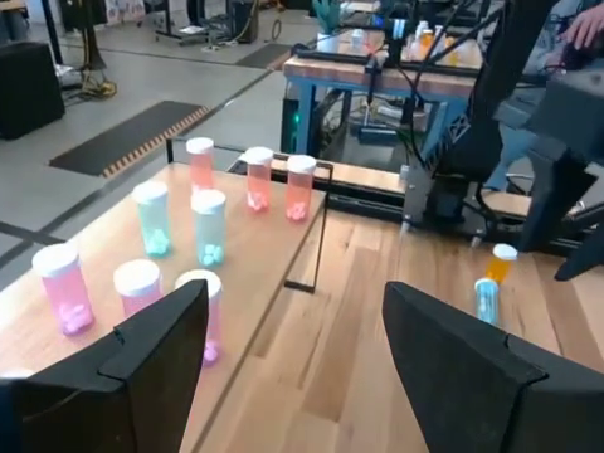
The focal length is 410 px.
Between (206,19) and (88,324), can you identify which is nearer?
(88,324)

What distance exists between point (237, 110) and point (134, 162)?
4.045ft

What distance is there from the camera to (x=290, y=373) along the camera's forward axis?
0.430 m

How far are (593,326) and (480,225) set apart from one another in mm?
196

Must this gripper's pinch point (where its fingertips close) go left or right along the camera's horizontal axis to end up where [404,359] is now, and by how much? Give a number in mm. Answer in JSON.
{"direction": "right", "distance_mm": 23}

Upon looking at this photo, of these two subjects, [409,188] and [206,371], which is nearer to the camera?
[206,371]

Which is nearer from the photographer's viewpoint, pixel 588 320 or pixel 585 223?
pixel 588 320

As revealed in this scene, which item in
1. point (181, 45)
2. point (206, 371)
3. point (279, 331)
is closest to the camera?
point (206, 371)

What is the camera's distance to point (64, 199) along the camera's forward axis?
223.1 centimetres

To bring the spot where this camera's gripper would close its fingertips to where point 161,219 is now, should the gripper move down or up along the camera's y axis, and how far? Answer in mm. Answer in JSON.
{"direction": "up", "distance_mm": 26}

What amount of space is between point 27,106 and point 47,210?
126.5 centimetres

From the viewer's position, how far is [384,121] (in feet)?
9.202

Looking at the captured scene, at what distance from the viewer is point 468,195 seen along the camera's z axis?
670 mm

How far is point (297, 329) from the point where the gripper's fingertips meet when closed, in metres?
0.385

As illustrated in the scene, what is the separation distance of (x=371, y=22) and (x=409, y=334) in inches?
79.15

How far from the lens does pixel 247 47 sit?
5.372 metres

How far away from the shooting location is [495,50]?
1.707ft

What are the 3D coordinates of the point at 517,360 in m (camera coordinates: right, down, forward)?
(0.035, 0.022, 0.068)

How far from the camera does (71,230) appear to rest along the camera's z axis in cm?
199.9

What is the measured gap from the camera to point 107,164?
2.623 m

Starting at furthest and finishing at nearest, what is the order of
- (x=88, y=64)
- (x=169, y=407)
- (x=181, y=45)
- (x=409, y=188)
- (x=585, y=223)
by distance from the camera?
(x=181, y=45) > (x=88, y=64) > (x=409, y=188) > (x=585, y=223) > (x=169, y=407)

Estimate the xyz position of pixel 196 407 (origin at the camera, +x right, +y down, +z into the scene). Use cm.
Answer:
(-6.1, 10.5, 23.1)

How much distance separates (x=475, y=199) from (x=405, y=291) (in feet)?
2.043

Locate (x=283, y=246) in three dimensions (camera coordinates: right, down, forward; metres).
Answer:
(-0.017, 0.018, 0.369)

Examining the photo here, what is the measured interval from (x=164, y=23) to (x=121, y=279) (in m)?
6.336

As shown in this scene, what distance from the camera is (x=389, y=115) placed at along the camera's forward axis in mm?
2847

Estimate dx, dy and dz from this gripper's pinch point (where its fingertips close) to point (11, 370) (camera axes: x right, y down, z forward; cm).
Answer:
(-18.2, 7.0, 12.7)
